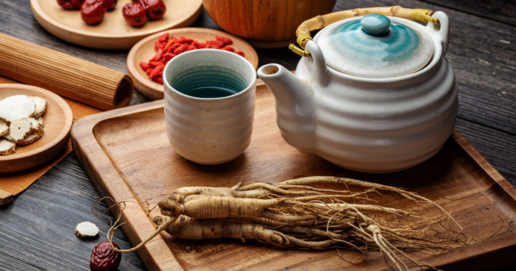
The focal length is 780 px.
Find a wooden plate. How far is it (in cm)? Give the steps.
Location: (149, 52)
Edge pixels: (127, 69), (243, 40)
Apparent size = sqrt((243 - 127)^2 + (69 - 40)^2) = 120 px
Actual size: about 12.6 cm
Depth = focal length * actual size / apparent size = 780 * 12.6 / 120 = 81.9 cm
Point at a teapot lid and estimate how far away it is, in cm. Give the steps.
Location: (374, 47)
Edge pixels: (317, 43), (433, 51)
Apparent size = sqrt((433 - 317)^2 + (51 - 43)^2) = 116 px
Actual size: about 9.2 cm
Depth = focal length * actual size / apparent size = 780 * 9.2 / 116 = 61.9 cm
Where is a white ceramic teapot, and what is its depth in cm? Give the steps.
Location: (369, 91)
Edge pixels: (277, 110), (454, 76)
Apparent size = sqrt((454 - 277)^2 + (110 - 76)^2) = 180 px
Actual size: about 14.2 cm
Depth = focal length * actual size / apparent size = 780 * 14.2 / 180 = 61.5 cm
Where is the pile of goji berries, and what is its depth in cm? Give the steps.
Location: (176, 49)
Edge pixels: (140, 64), (231, 39)
Apparent size = sqrt((231 - 140)^2 + (64 - 39)^2) = 94 px
Actual size: about 9.9 cm
Depth = focal length * actual size / apparent size = 780 * 9.9 / 94 = 82.1 cm
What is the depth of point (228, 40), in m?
0.85
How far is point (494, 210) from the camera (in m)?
0.63
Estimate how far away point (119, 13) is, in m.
0.90
